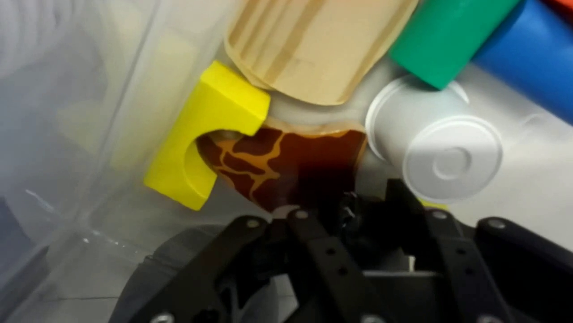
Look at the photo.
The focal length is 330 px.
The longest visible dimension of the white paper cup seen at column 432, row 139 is 6.1 centimeters.
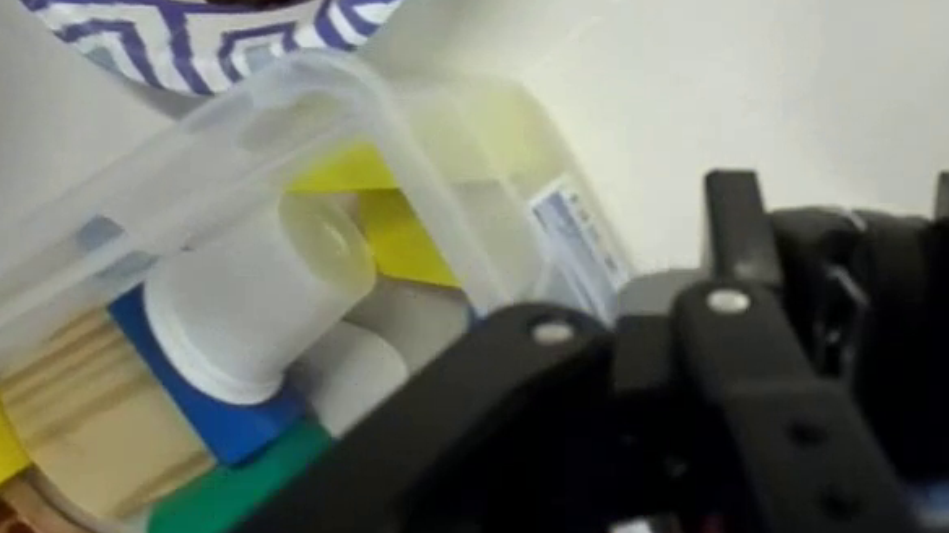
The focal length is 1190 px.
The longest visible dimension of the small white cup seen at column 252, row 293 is 6.1 centimeters.
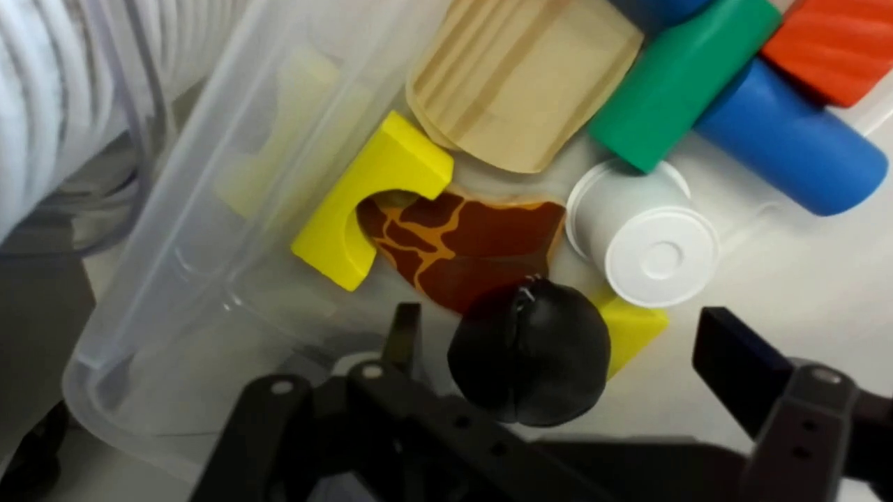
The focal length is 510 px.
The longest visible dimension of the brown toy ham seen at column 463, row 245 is 7.0 centimeters.
